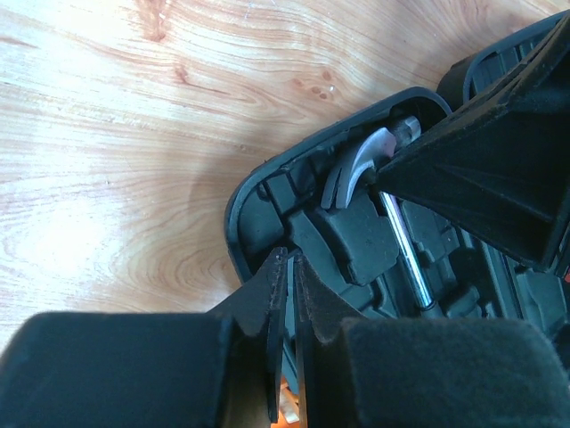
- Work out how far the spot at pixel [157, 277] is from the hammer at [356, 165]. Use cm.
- Around 11.1 centimeters.
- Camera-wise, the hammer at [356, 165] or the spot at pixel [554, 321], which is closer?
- The hammer at [356, 165].
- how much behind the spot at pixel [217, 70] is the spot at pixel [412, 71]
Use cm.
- Around 4.6 centimeters.
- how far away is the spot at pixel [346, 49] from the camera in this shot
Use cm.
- Around 19.6 centimeters.
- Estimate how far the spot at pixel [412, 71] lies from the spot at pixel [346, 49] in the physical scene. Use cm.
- Around 4.9 centimeters.
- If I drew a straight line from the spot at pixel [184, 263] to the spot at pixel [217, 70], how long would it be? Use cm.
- Around 9.6 centimeters.
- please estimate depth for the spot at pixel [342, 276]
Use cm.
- Around 19.1 centimeters.
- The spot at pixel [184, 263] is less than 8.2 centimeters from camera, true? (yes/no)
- No.
